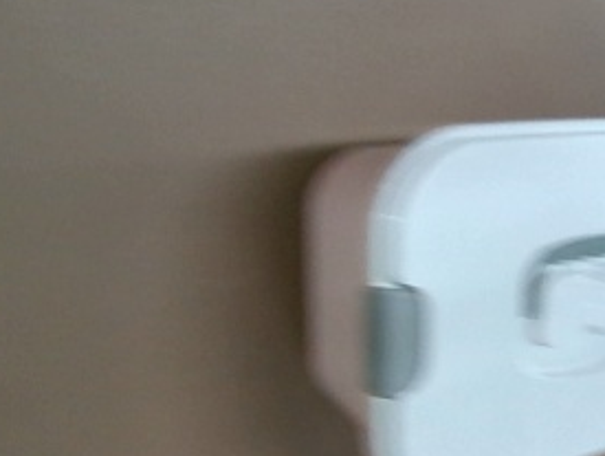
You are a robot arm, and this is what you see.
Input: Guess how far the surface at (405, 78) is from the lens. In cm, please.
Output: 64.7 cm
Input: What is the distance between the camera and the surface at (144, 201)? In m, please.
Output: 0.578 m
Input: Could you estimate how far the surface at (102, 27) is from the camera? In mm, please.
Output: 549 mm
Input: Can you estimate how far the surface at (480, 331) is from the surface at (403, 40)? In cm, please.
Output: 22.8 cm
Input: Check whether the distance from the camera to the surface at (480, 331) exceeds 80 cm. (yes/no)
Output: No
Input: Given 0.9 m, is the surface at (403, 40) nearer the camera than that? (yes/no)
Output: Yes
